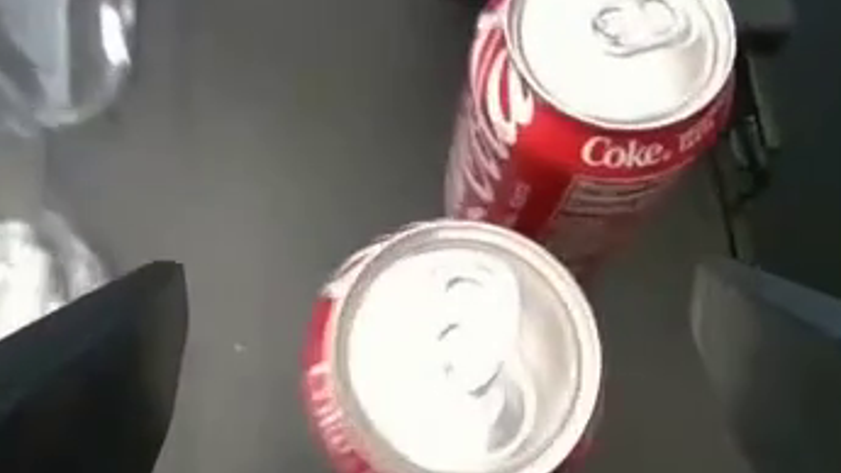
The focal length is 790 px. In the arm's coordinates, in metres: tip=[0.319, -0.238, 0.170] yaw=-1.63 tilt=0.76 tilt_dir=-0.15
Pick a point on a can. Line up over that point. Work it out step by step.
Can: pixel (454, 354)
Where the gripper would land: (404, 365)
Offset right in the image ≈ 0.010 m
Offset up in the image ≈ 0.003 m
Image right, in the arm's axes = (cos(yaw), sin(yaw)) = (cos(-1.63), sin(-1.63)) = (-0.059, -0.998)
Image up, in the arm's axes = (-sin(yaw), cos(yaw)) = (0.998, -0.059)
Move = offset right * image right + offset up * image up = 0.010 * (-0.059, -0.998) + 0.003 * (0.998, -0.059) = (0.002, -0.010) m
Target = tip + move = (0.319, -0.238) + (0.002, -0.010) = (0.321, -0.248) m
Distance to move = sqrt(0.002^2 + (-0.010)^2) = 0.010 m
Lined up to begin with (within 0.02 m)? 0.010 < 0.02, so yes
